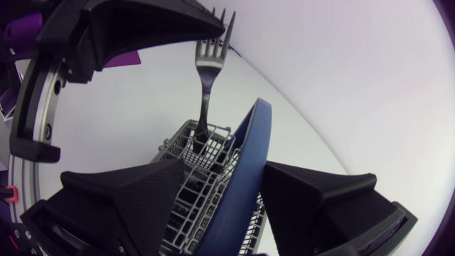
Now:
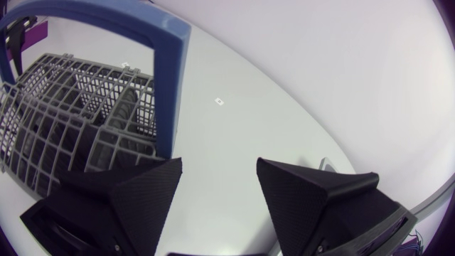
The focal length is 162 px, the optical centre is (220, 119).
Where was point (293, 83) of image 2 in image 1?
[352, 164]
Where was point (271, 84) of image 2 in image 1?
[337, 165]
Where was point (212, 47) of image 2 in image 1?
[300, 126]
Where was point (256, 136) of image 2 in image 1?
hidden
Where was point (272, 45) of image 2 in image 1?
[344, 131]
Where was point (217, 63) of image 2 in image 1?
[305, 145]
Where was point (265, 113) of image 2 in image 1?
hidden
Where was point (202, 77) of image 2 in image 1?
[299, 160]
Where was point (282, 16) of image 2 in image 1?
[357, 109]
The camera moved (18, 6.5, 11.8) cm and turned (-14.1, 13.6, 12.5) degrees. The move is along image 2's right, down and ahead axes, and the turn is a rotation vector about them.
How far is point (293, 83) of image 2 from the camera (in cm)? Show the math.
Match in image 1: (352, 164)
Lens distortion: too large to triangulate
Estimated depth ≈ 50.8 cm
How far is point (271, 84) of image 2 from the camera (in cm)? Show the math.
Match in image 1: (337, 165)
Lens distortion: too large to triangulate
Estimated depth ≈ 50.0 cm
